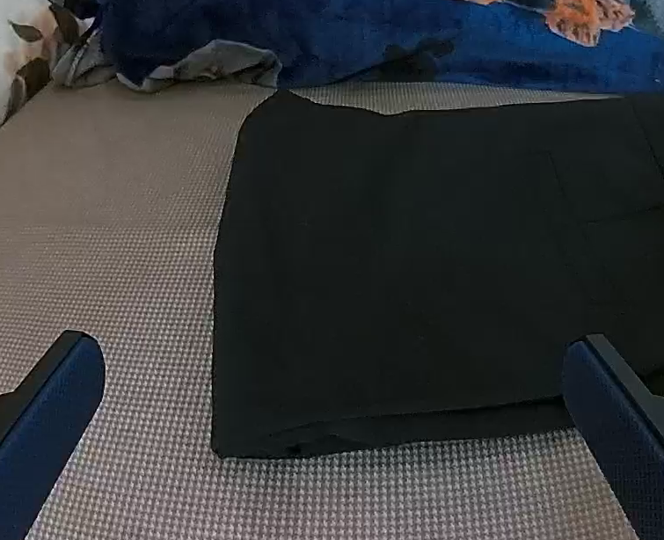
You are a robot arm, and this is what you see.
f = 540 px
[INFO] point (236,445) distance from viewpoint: 20.4 cm.
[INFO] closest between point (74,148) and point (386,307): Point (386,307).
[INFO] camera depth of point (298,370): 22.0 cm.
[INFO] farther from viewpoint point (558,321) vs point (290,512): Point (558,321).
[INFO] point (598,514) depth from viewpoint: 18.8 cm.
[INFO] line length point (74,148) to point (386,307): 29.3 cm.
